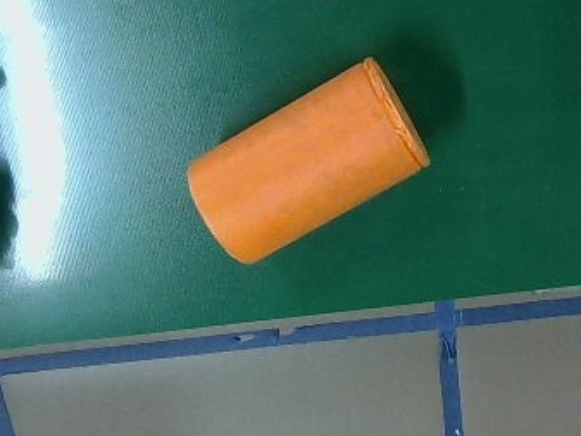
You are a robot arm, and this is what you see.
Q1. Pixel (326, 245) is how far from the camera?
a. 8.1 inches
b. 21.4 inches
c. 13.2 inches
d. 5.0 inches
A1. c

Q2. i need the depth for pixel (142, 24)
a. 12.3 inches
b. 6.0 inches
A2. a

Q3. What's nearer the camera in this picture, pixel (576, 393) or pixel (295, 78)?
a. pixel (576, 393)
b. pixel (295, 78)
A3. b

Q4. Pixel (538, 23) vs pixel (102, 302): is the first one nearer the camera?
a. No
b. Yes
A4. b

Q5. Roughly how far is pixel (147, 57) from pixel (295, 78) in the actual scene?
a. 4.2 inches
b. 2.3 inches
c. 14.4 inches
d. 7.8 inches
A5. b

